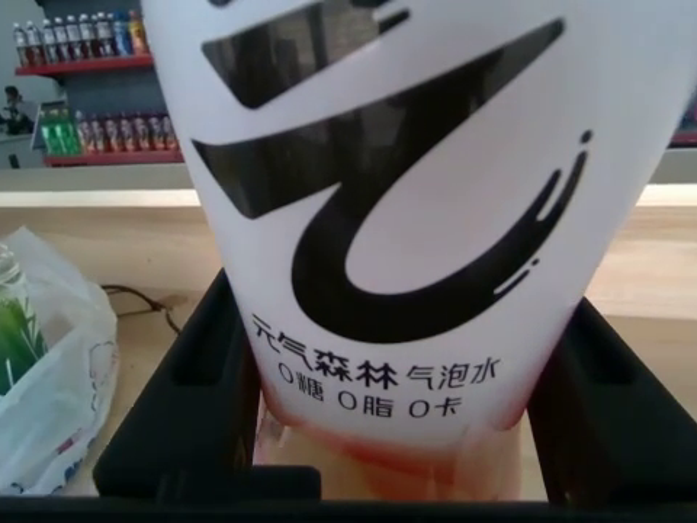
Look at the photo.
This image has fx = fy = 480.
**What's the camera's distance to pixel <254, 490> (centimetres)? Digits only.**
6.4

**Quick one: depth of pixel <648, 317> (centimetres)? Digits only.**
52.5

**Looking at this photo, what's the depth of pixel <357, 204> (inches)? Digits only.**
2.1

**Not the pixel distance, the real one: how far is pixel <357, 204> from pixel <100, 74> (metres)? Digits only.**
2.694

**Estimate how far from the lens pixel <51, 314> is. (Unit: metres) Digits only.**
0.430

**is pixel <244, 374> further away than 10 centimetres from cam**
no

